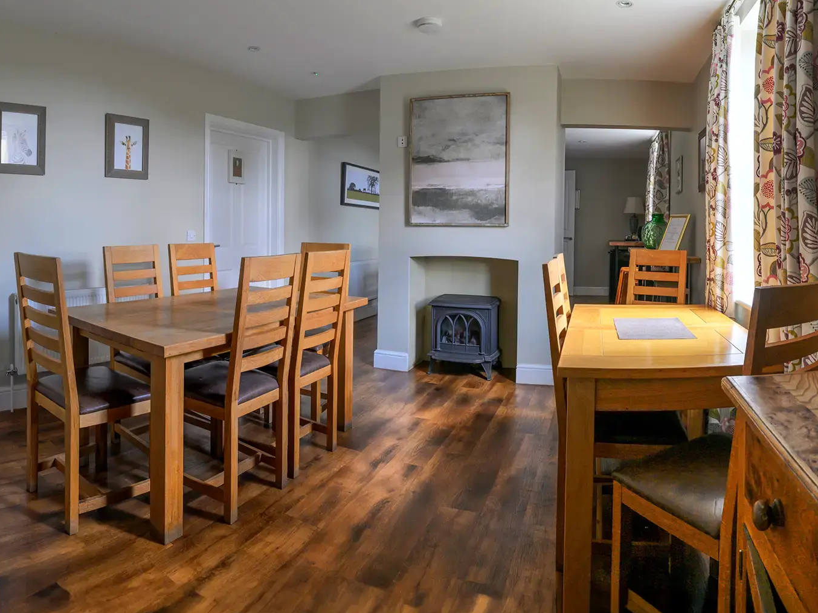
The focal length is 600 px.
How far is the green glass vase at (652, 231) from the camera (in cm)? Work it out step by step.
Edge pixels: (660, 212), (647, 248)
Physical size: about 29.3 cm
Size in pixels = sqrt((660 - 647)^2 + (248 - 212)^2) = 38 px
Depth = focal length * physical size / size in pixels = 600 * 29.3 / 38 = 462.6 cm
